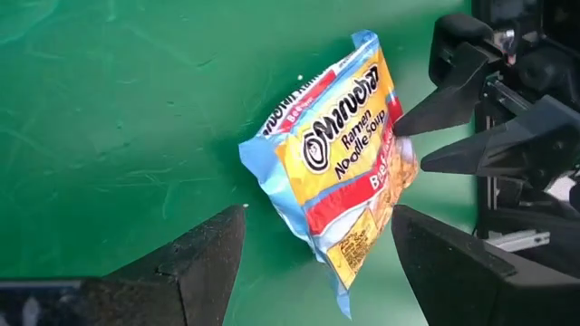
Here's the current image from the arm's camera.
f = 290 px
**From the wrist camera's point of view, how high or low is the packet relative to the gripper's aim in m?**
up 0.004

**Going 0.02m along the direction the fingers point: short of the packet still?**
Yes

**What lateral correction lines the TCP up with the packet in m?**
right 0.009

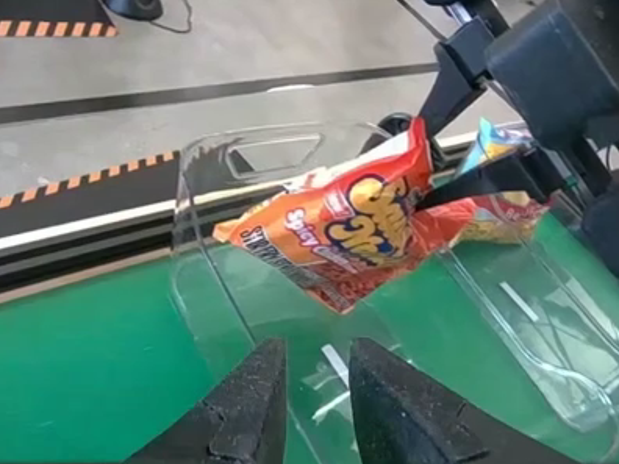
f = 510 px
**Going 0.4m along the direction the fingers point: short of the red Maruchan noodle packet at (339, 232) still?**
No

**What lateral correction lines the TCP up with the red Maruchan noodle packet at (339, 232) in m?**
right 0.026

